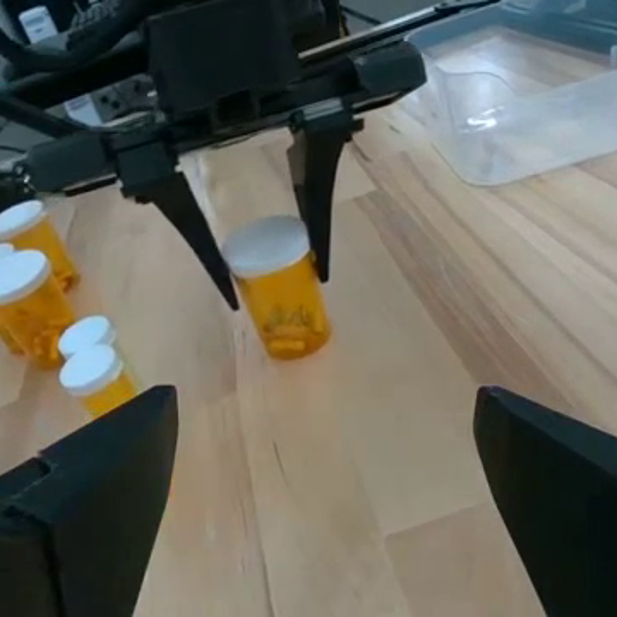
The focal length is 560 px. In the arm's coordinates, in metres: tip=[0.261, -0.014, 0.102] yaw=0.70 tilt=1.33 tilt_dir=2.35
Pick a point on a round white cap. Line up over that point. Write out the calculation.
Round white cap: pixel (91, 369)
Where the gripper would land: below the picture
Error right in the picture ≈ -0.113 m
Error up in the picture ≈ 0.105 m
Picture right, in the arm's axes = (cos(yaw), sin(yaw)) = (cos(0.70), sin(0.70)) = (0.765, 0.644)
Picture up, in the arm's axes = (-sin(yaw), cos(yaw)) = (-0.644, 0.765)
Move = error right · picture right + error up · picture up = -0.113 · (0.765, 0.644) + 0.105 · (-0.644, 0.765) = (-0.154, 0.008) m
New position = tip + move = (0.261, -0.014) + (-0.154, 0.008) = (0.107, -0.006) m
Distance to move = √((-0.154)² + 0.008²) = 0.154 m
Already lined up (within 0.02 m)? 0.154 ≥ 0.02, so no
